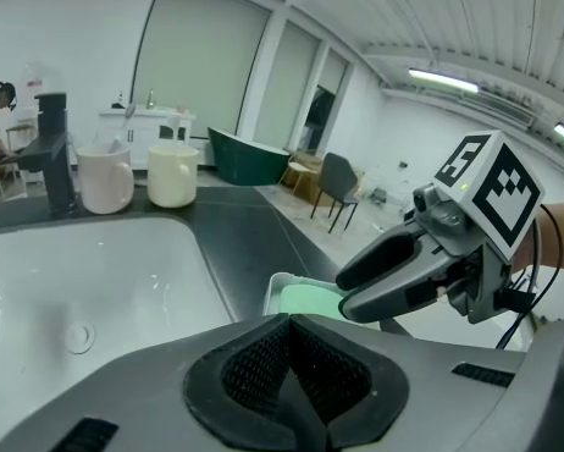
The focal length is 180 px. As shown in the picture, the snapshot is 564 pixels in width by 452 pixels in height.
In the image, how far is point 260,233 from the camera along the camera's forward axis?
29.8 centimetres

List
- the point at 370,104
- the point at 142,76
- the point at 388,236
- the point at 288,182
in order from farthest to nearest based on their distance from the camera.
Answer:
1. the point at 370,104
2. the point at 288,182
3. the point at 142,76
4. the point at 388,236

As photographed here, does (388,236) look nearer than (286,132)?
Yes

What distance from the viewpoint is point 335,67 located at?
278.0 cm

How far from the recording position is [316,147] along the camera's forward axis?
3.747m

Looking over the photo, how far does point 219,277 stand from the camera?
20.5 centimetres

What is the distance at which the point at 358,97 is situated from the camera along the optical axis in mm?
3210

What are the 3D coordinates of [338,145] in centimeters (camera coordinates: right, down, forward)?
(122.9, -174.0, 371.9)

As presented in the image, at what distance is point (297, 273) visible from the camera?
0.247 metres

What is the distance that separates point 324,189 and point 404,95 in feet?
11.062

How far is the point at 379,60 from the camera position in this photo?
2.551 m

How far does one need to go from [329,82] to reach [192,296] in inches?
159.52

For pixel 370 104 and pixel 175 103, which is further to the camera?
pixel 370 104

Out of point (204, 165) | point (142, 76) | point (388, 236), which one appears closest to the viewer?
point (388, 236)

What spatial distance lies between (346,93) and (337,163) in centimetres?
250.1

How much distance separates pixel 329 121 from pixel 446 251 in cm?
402.8

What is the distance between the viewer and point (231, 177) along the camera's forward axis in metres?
2.358

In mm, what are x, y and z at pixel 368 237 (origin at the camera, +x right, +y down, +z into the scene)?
(1125, 155, 2282)

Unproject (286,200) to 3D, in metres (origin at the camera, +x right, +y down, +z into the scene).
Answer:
(0.058, -0.339, 2.471)

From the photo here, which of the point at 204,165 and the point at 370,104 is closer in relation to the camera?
the point at 204,165

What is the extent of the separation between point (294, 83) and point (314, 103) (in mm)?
623

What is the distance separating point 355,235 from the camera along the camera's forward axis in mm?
2224

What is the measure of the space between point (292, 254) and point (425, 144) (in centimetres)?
444.7
